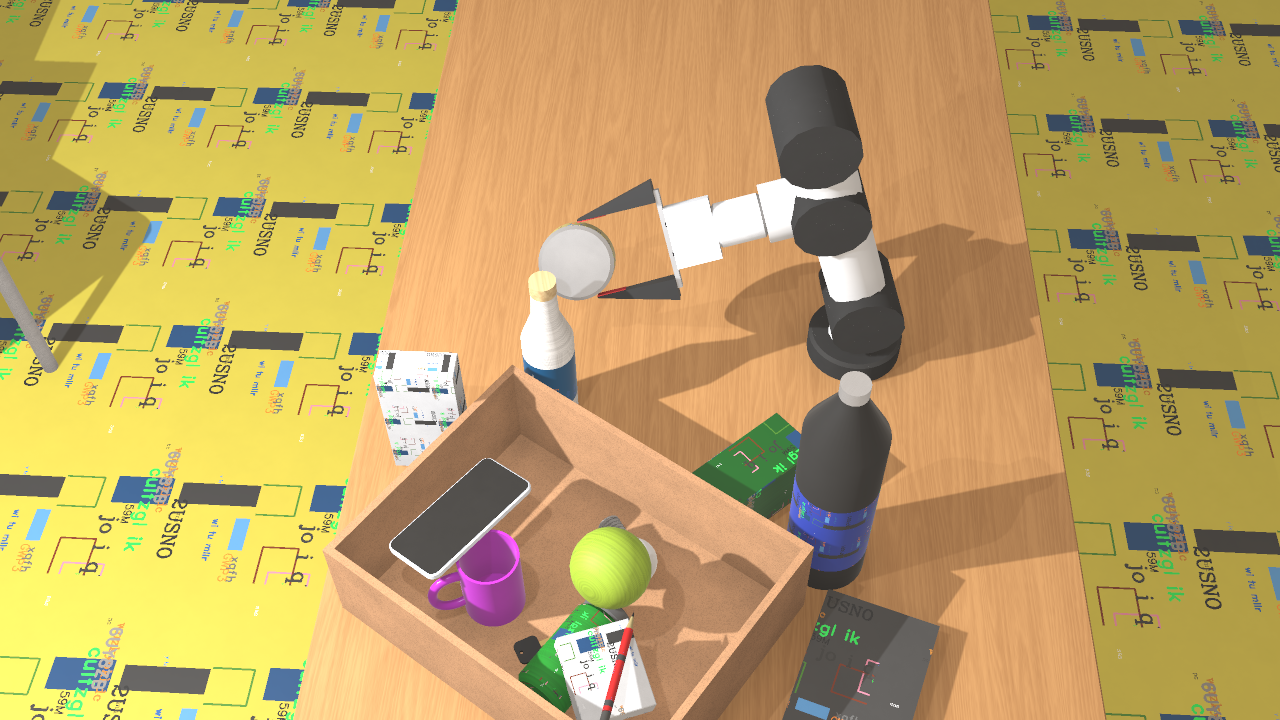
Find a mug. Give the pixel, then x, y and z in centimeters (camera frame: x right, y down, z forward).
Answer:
(486, 567), at (-16.7, 22.6, 149.4)

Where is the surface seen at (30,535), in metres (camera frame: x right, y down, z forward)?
(-1.078, 0.310, 2.429)

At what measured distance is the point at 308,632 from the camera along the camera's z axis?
230.7cm

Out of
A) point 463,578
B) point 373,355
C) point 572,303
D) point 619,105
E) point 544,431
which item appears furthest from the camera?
point 373,355

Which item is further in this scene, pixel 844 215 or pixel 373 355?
pixel 373 355

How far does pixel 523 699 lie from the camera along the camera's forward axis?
4.281ft

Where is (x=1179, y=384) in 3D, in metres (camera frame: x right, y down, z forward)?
(1.031, 0.047, 2.625)

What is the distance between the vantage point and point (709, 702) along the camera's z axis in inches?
52.76

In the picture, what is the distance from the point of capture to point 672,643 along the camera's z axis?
145.7 centimetres

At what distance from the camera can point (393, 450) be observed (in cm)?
158.2

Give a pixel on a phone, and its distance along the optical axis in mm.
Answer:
(459, 518), 1445 mm

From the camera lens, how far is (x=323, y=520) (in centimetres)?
244.5

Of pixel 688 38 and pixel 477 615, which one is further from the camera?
pixel 688 38

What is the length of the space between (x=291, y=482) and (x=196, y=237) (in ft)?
2.251

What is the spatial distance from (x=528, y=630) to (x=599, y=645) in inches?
4.88

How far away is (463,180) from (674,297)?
1.647ft

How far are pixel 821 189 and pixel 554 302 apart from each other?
1.019ft

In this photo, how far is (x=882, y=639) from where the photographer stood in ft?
4.713

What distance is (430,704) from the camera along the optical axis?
1.419 meters
